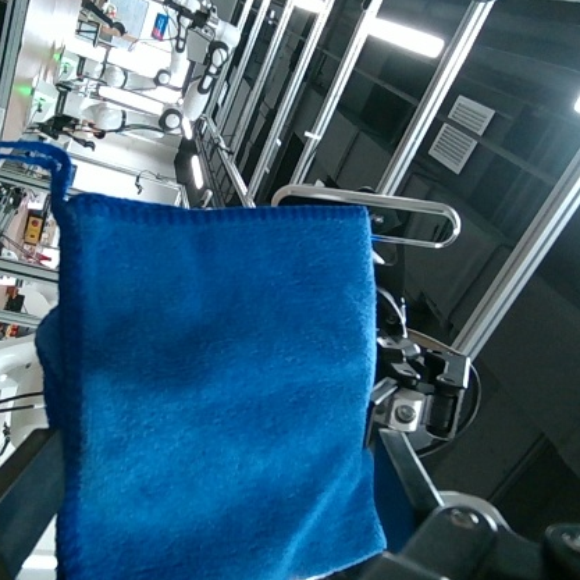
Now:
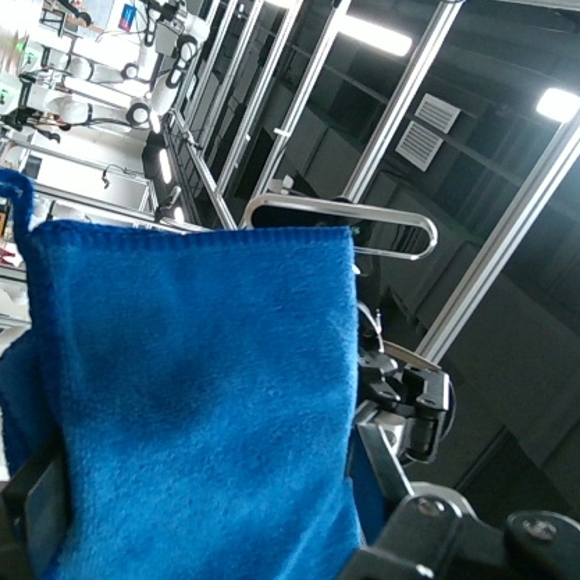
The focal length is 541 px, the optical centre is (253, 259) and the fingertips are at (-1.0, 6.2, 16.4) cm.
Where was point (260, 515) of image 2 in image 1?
[276, 474]
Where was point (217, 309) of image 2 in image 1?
[236, 280]
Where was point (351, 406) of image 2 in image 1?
[369, 379]
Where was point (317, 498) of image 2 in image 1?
[334, 463]
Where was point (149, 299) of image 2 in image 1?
[170, 268]
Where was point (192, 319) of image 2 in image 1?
[212, 288]
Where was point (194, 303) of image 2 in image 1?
[214, 274]
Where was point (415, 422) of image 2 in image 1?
[434, 399]
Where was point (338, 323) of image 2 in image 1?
[355, 297]
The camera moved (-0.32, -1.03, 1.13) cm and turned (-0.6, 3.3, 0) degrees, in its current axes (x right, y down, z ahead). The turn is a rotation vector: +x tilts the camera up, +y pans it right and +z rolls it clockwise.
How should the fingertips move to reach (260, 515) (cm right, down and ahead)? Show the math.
Same point in image 1: (276, 474)
Lens distortion: small
Without the rotation = (276, 474) rotated by (0.6, -3.3, 0) degrees = (245, 467)
Disparity in y = 467 − 515 = -48 px
Pixels from centre = 467 − 259 = 208 px
Depth = (focal length × move down − pixels from centre × move ahead) ÷ disparity = (541 × (-1.03) − 208 × 1.13) ÷ (-48) = (-557.23 − 235.04) ÷ (-48) = -792.27 ÷ (-48) = 16.5 cm
Right of the camera = (x − centre x) × depth ÷ focal length = (260 − 253) × 16.5 ÷ 541 = 0.2 cm
Down from the camera = (y − centre y) × depth ÷ focal length = (515 − 259) × 16.5 ÷ 541 = 7.8 cm
From the fingertips = (right, down, depth) − fingertips = (0.2, 7.8, 16.5) − (-1.0, 6.2, 16.4) = (1.2, 1.6, 0.1) cm
Between the fingers? maybe
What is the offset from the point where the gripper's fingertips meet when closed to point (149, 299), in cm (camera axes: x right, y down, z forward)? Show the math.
Same point in image 1: (170, 268)
Lens distortion: small
Without the rotation = (170, 268) rotated by (0.6, -3.3, 0) degrees = (138, 262)
Disparity in y = 262 − 299 = -37 px
Pixels from centre = 262 − 259 = 3 px
Depth = (focal length × move down − pixels from centre × move ahead) ÷ disparity = (541 × (-1.03) − 3 × 1.13) ÷ (-37) = (-557.23 − 3.39) ÷ (-37) = -560.62 ÷ (-37) = 15.2 cm
Right of the camera = (x − centre x) × depth ÷ focal length = (149 − 253) × 15.2 ÷ 541 = -2.9 cm
Down from the camera = (y − centre y) × depth ÷ focal length = (299 − 259) × 15.2 ÷ 541 = 1.1 cm
From the fingertips = (right, down, depth) − fingertips = (-2.9, 1.1, 15.2) − (-1.0, 6.2, 16.4) = (-1.9, -5.1, -1.2) cm
Between the fingers? no
